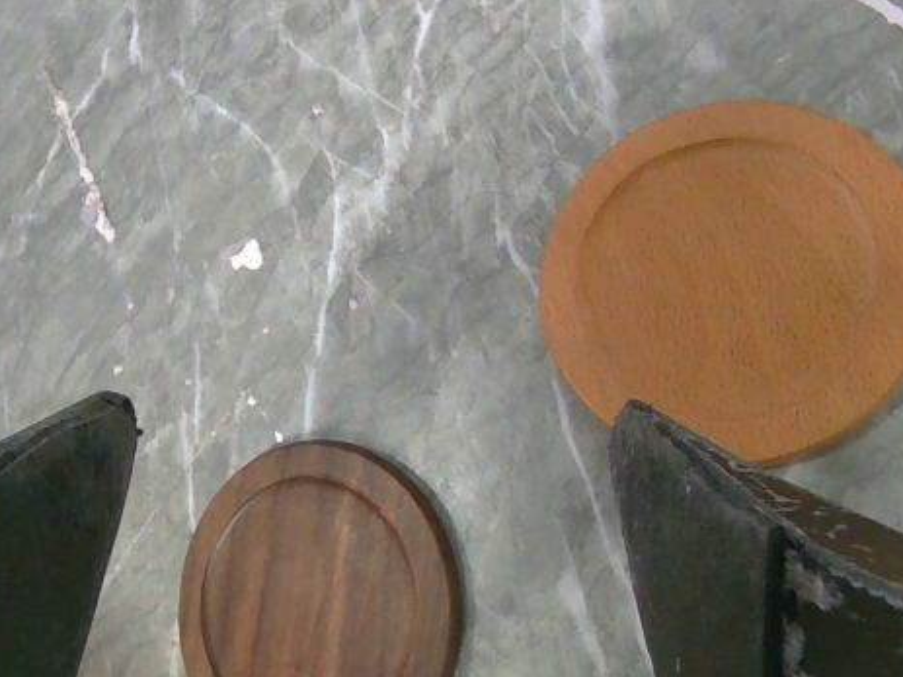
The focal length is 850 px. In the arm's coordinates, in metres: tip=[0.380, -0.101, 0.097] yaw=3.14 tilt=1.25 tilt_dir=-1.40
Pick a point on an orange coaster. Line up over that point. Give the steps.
Orange coaster: at (740, 278)
Going straight down, the gripper lands at: (524, 469)
Gap right in the image ≈ 0.058 m
Gap up in the image ≈ 0.040 m
Image right, in the arm's axes = (cos(yaw), sin(yaw)) = (cos(3.14), sin(3.14)) = (-1.000, 0.002)
Image up, in the arm's axes = (-sin(yaw), cos(yaw)) = (-0.002, -1.000)
Move = gap right · image right + gap up · image up = 0.058 · (-1.000, 0.002) + 0.040 · (-0.002, -1.000) = (-0.058, -0.040) m
Target = tip + move = (0.380, -0.101) + (-0.058, -0.040) = (0.322, -0.141) m
Distance to move = √((-0.058)² + (-0.040)²) = 0.070 m
Lined up before moving (within 0.02 m)? 0.070 ≥ 0.02, so no
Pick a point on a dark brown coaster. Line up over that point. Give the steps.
Dark brown coaster: at (318, 605)
Going straight down, the gripper lands at: (524, 469)
Gap right in the image ≈ -0.059 m
Gap up in the image ≈ -0.034 m
Image right, in the arm's axes = (cos(yaw), sin(yaw)) = (cos(3.14), sin(3.14)) = (-1.000, 0.002)
Image up, in the arm's axes = (-sin(yaw), cos(yaw)) = (-0.002, -1.000)
Move = gap right · image right + gap up · image up = -0.059 · (-1.000, 0.002) + (-0.034) · (-0.002, -1.000) = (0.059, 0.034) m
Target = tip + move = (0.380, -0.101) + (0.059, 0.034) = (0.439, -0.067) m
Distance to move = √(0.059² + 0.034²) = 0.068 m
Lined up before moving (within 0.02 m)? 0.068 ≥ 0.02, so no
